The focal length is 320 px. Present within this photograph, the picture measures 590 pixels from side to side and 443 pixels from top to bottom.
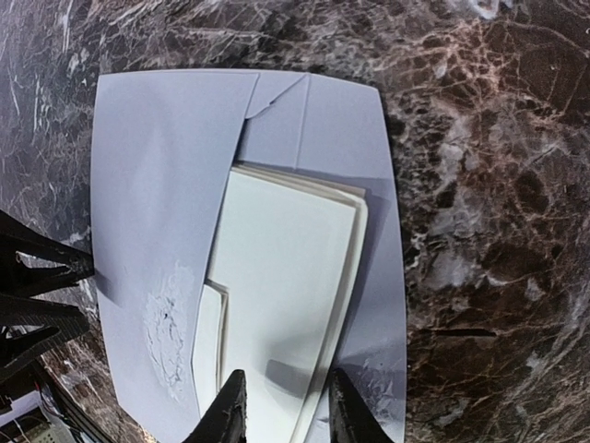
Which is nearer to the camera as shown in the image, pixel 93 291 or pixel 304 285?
pixel 304 285

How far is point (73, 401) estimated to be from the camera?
281 mm

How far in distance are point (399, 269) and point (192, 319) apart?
81 mm

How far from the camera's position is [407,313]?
0.262 feet

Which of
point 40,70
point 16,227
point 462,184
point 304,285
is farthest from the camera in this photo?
point 40,70

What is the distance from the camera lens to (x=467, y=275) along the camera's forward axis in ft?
0.231

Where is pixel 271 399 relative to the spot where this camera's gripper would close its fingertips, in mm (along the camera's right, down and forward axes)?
(-6, 13, 11)

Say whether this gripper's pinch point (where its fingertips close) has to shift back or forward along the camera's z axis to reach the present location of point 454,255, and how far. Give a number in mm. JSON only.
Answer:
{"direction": "back", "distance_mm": 22}

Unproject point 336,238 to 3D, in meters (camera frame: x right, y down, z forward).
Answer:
(0.013, 0.004, 0.082)

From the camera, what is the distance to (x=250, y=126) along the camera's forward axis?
0.295 ft

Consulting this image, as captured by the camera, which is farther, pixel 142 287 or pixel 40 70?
pixel 40 70

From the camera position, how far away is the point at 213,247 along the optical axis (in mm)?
104

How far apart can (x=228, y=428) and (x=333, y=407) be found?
0.115ft

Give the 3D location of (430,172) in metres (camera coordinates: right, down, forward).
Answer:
(0.035, -0.012, 0.071)

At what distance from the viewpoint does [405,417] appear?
0.281ft

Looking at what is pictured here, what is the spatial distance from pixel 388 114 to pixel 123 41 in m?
0.119

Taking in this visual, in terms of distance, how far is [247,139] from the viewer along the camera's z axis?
0.300 ft

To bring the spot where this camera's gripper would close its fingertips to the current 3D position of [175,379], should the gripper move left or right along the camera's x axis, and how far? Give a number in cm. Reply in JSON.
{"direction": "left", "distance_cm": 5.4}

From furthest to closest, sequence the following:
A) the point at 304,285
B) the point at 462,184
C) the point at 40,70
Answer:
the point at 40,70 > the point at 304,285 > the point at 462,184

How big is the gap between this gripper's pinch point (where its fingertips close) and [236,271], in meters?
0.040

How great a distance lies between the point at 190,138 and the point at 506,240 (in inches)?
3.92

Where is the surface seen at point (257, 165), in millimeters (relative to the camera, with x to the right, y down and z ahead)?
(-8, -16, 91)

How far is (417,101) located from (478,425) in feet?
0.324

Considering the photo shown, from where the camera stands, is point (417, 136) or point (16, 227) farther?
point (16, 227)

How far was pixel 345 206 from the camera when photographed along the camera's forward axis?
8.0cm

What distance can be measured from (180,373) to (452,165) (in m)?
0.138

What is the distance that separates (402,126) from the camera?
71 millimetres
